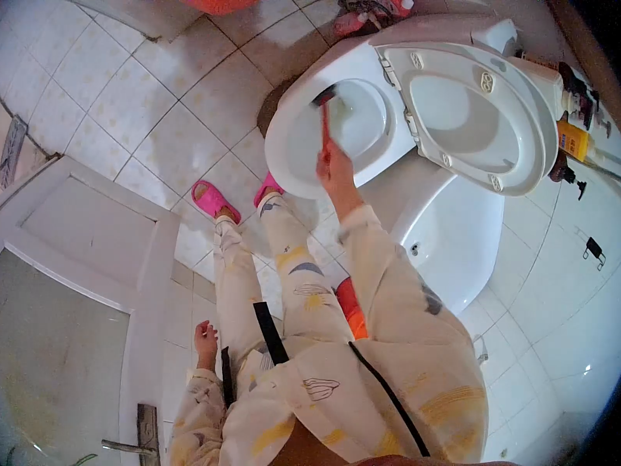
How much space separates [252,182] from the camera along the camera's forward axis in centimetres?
98.8

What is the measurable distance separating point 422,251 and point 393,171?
3.203 feet

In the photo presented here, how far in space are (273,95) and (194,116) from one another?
0.32m

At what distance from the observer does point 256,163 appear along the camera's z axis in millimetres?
947

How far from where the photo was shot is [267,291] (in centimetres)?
125.6

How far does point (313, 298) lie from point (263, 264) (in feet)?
2.32

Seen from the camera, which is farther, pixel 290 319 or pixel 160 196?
pixel 160 196

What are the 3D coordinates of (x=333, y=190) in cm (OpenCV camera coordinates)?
(4.5, -8.4, 46.6)

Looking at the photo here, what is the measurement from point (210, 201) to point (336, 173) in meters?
0.69

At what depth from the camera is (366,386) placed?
211mm

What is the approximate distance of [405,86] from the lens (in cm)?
48.2

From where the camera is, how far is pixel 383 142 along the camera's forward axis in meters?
0.69

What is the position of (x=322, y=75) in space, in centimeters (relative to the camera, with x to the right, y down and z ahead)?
(4.0, -37.6, 48.3)

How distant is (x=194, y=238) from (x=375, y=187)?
0.85 meters

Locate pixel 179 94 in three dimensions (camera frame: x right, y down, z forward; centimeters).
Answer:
(-47.9, -52.8, 68.4)

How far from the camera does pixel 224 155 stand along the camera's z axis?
896 mm

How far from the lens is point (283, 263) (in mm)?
687

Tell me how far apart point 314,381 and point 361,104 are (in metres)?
0.75

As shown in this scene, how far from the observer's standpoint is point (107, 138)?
0.64 metres
